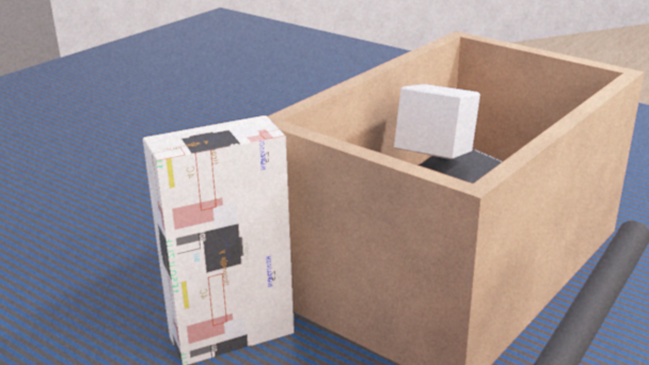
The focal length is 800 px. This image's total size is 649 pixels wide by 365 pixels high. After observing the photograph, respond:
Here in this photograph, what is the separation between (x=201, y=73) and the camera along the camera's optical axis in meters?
1.215

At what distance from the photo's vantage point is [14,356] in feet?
2.112

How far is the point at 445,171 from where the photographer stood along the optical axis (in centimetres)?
71.4

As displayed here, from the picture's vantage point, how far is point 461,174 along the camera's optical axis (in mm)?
708

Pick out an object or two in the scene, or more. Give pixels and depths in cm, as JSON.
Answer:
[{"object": "block", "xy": [436, 121], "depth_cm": 67.5}, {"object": "box", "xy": [222, 235], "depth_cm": 59.2}]

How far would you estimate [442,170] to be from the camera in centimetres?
71.6

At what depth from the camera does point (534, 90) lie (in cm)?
78.1

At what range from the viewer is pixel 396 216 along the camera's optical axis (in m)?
0.568

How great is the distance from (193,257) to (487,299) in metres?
0.217

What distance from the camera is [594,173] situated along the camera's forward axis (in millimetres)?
688

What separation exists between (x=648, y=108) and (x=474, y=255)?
660 mm

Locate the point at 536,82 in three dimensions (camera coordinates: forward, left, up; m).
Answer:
(0.776, -0.208, 0.098)

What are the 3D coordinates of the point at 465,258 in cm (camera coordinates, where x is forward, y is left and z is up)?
(54.1, -9.7, -5.2)

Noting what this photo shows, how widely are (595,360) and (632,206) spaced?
270mm

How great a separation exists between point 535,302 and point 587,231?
0.104 meters
